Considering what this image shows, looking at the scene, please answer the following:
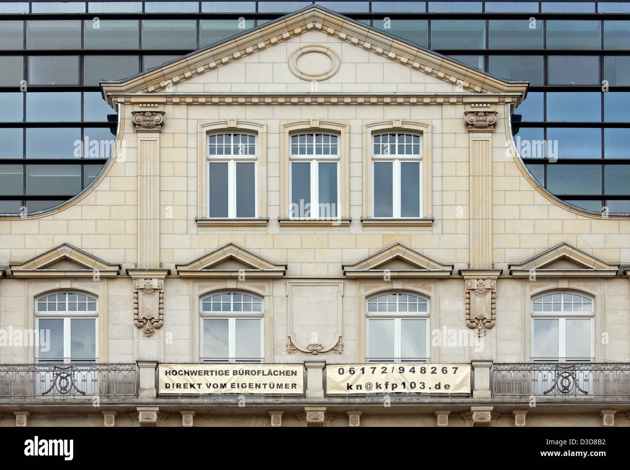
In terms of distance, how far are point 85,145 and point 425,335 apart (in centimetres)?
1531

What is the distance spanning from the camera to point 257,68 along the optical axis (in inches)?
1245

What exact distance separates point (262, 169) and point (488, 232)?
20.1 ft

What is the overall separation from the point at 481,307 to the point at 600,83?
14044mm

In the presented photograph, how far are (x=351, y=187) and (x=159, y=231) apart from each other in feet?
16.8

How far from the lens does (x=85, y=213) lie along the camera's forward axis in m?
30.9

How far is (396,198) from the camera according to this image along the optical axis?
31.2m

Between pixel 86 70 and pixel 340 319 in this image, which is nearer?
pixel 340 319

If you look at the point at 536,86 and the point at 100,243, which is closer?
the point at 100,243

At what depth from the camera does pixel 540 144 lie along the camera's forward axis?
4066 centimetres

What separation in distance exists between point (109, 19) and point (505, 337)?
1884 cm

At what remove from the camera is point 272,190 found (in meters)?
31.0

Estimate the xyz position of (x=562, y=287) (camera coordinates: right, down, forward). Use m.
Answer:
(6.43, 1.37, 30.66)

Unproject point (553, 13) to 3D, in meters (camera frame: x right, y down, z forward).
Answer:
(8.27, -7.67, 41.00)

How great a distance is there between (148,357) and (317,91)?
8.29m

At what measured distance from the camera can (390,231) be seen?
30.8m

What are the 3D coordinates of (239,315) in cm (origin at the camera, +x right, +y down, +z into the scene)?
(-196, 209, 3073)

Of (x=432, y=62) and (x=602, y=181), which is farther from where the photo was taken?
(x=602, y=181)

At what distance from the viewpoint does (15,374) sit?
96.7 ft

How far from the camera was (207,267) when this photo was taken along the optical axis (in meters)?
30.5

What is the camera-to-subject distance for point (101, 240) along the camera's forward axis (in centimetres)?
3072
